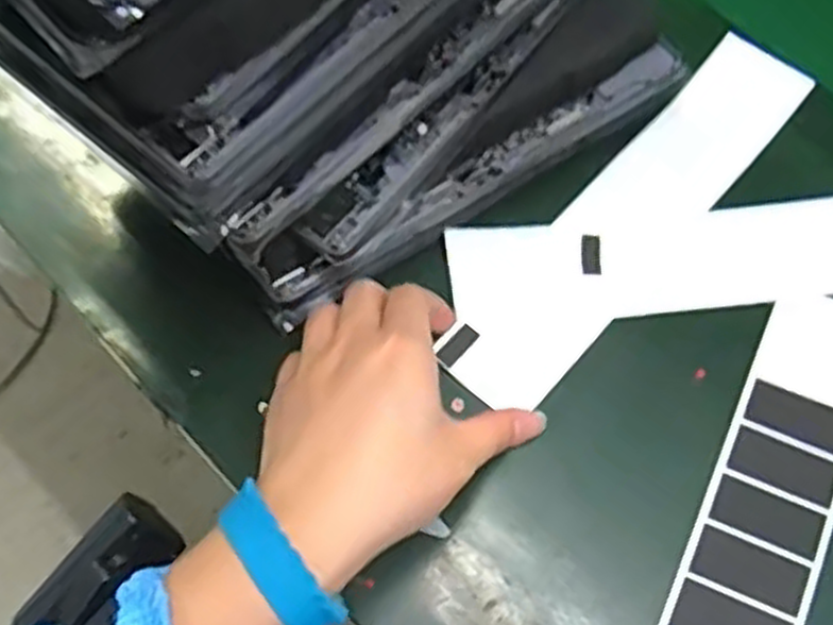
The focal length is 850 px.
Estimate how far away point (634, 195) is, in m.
0.440
